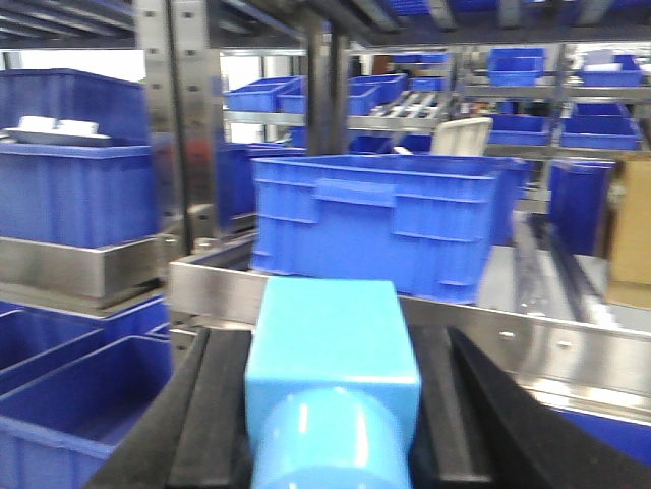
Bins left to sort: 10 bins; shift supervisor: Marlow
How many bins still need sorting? There are 10 bins left to sort.
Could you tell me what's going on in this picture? A bright light-blue object sits at the front between dark gripper parts, with metal shelving full of blue plastic bins behind it.
Under 40 cm from the camera, pixel (35, 106)? (Y/N) N
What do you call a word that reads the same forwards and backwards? It is called a palindrome.
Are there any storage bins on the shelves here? Yes, there are.
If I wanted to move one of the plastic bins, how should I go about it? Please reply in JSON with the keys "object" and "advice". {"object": "blue plastic bin", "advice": "Hold it firmly by the rim on opposite sides and keep it level so nothing inside spills."}
Which is closest to the camera between the light blue block seen at (331, 331) and pixel (114, 241)? Use a full sentence. Between the light blue block seen at (331, 331) and pixel (114, 241), the lens is nearest to the light blue block seen at (331, 331).
Pixel (116, 227) — depth? Use a full sentence. Measured from the camera, pixel (116, 227) is 77.4 cm away.
